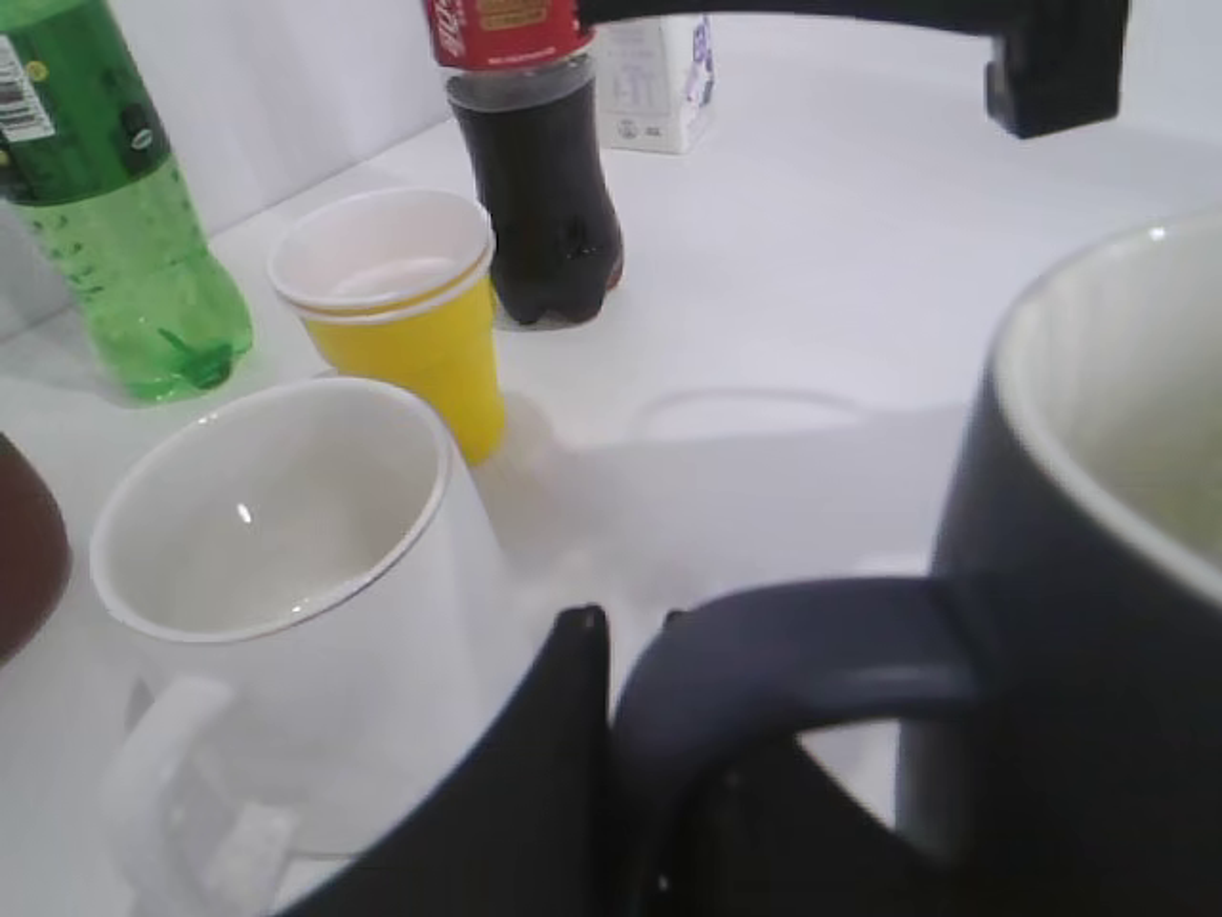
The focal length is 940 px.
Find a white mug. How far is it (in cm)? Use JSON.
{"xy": [294, 558], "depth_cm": 27.0}
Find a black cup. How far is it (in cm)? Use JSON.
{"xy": [1051, 667], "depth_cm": 7.3}
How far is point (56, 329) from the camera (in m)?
0.45
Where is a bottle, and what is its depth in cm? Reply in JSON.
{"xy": [90, 176], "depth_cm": 33.4}
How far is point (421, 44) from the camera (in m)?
0.56
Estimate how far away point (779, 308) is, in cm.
39.3
